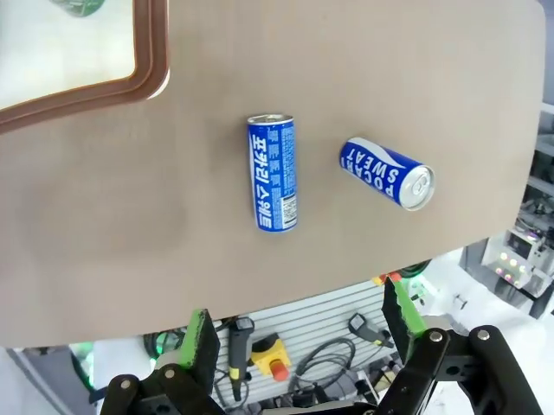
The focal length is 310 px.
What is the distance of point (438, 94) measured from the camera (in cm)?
42.8

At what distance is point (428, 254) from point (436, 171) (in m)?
0.180

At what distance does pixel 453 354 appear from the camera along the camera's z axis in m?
0.082

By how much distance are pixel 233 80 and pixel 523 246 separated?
2788 millimetres

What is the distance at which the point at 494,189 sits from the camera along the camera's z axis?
1.911ft

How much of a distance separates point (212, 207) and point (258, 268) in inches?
4.75

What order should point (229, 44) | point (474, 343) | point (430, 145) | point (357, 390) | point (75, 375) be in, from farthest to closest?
point (357, 390)
point (75, 375)
point (430, 145)
point (229, 44)
point (474, 343)

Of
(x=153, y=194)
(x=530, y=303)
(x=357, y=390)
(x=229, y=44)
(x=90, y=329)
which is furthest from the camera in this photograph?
(x=530, y=303)

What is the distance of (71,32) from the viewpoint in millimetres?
239

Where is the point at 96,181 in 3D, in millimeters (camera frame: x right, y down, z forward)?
(-210, -36, 321)

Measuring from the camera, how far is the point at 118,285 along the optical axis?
15.07 inches

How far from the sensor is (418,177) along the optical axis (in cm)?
30.9

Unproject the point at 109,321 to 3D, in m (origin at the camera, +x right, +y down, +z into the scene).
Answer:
(-0.250, 0.161, 0.400)

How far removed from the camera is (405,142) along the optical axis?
0.444 meters

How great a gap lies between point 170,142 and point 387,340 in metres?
0.838

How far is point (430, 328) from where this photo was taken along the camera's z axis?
91mm

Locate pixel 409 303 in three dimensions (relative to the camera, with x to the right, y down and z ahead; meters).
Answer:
(0.050, 0.035, 0.110)

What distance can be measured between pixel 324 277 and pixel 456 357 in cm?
42.6

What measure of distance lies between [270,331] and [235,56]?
1.979 ft

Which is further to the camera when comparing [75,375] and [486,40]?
[75,375]

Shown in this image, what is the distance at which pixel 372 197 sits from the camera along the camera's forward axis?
1.528 feet

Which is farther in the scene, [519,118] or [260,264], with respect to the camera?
[519,118]
